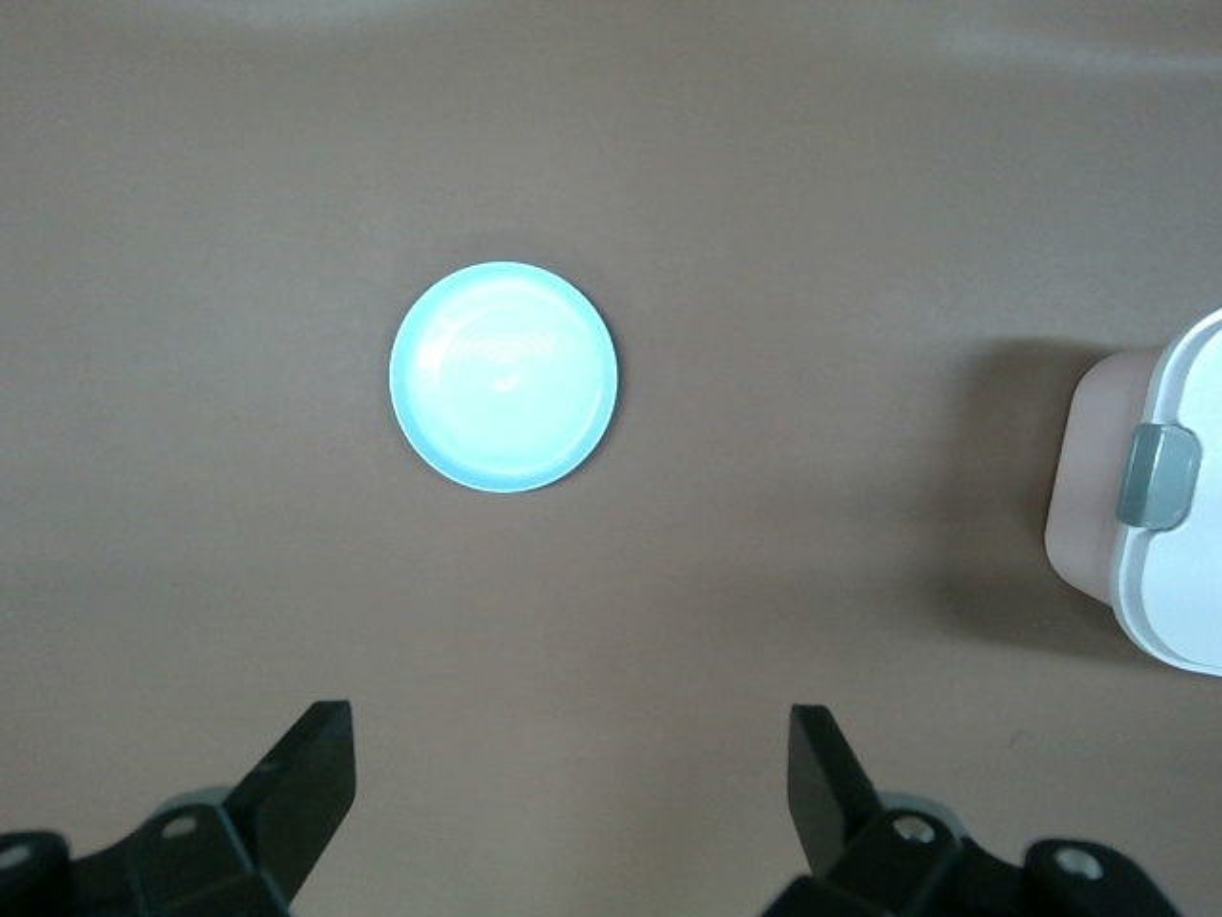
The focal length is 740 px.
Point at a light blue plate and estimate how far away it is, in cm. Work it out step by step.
Pixel: (503, 377)
Endpoints: (388, 377), (619, 377)
Apparent span = 619 - 388 = 231 px
True span ≈ 19.0 cm
Distance = focal length × true span / apparent span = 740 × 19.0 / 231 = 60.9 cm
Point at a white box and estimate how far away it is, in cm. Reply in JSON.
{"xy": [1169, 574], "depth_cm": 46.1}
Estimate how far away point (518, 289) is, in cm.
60.0
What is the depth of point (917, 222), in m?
0.596
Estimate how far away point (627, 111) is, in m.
0.595
